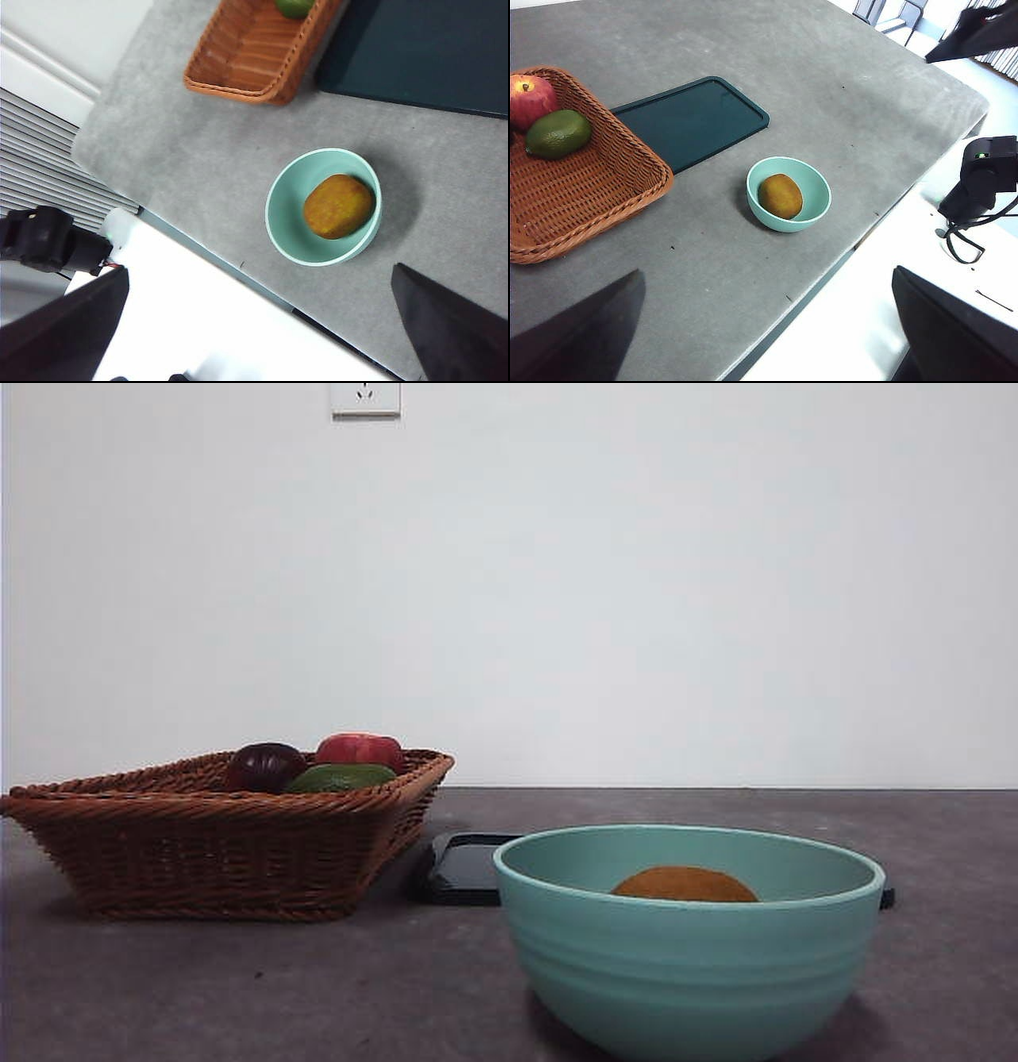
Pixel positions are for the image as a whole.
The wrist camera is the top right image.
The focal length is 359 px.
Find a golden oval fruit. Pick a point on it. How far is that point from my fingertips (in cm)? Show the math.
Where the fingertips would meet: pixel (773, 277), depth ≈ 12.3 cm
Golden oval fruit: pixel (780, 196), depth ≈ 49.6 cm
Forward = object depth - fingertip depth = 49.6 - 12.3 = 37.3 cm
Right of the fingertips ≈ 1.3 cm
Down from the fingertips ≈ -2.2 cm
Distance = √(forward² + right² + down²) = √(37.3² + 1.3² + (-2.2)²) = 37.4 cm
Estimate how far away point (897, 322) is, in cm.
45.8
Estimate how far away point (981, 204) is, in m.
0.55
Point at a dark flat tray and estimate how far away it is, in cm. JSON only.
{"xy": [690, 120], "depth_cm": 61.7}
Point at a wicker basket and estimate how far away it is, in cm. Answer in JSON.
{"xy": [582, 190], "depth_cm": 46.8}
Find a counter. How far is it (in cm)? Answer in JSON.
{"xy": [851, 104], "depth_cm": 77.7}
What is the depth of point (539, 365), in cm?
7.4
